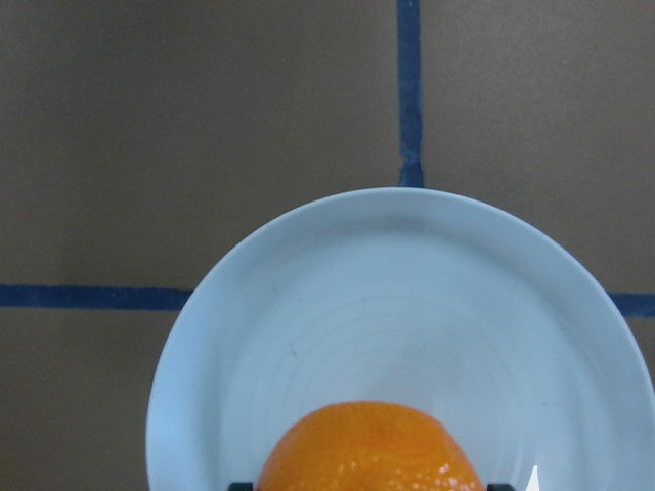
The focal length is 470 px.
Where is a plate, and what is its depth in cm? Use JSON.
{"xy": [390, 307], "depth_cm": 19.5}
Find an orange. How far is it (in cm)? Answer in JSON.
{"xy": [368, 450], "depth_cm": 14.1}
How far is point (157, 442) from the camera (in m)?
0.18
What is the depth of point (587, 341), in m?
0.18
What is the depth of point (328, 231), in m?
0.19
